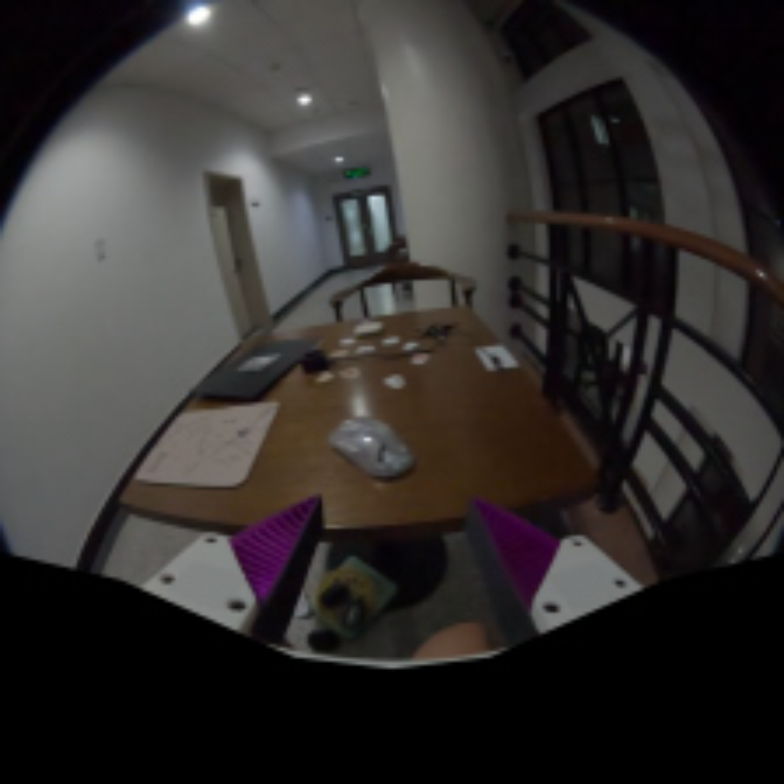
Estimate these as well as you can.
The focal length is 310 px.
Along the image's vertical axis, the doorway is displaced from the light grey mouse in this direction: up.
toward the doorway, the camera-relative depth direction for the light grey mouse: farther
